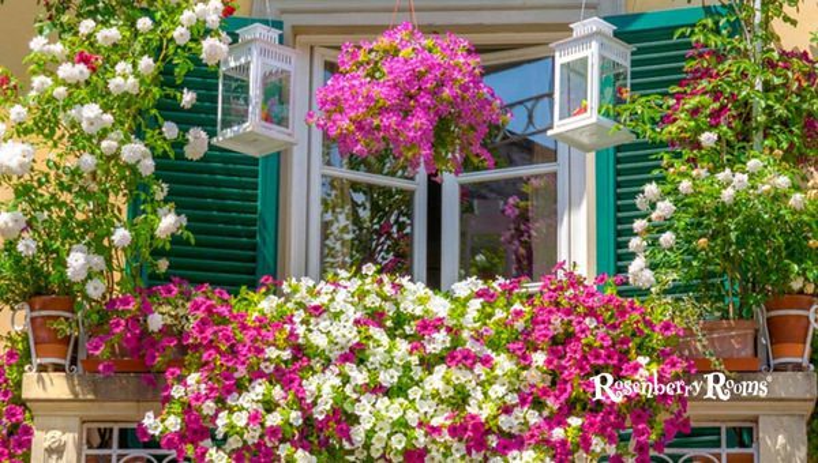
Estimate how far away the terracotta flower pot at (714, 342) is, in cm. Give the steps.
Edge pixels: (678, 345), (757, 345)
True size ≈ 31.7 cm
Size in the image = 757 - 678 = 79 px
Focal length ≈ 1960 px
Depth = focal length · true size / size in the image = 1960 · 31.7 / 79 = 786.5 cm
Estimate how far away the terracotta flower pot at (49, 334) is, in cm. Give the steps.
Edge pixels: (50, 295), (51, 363)
True size ≈ 27.7 cm
Size in the image = √((51 - 50)² + (363 - 295)²) = 68 px
Depth = focal length · true size / size in the image = 1960 · 27.7 / 68 = 798.4 cm
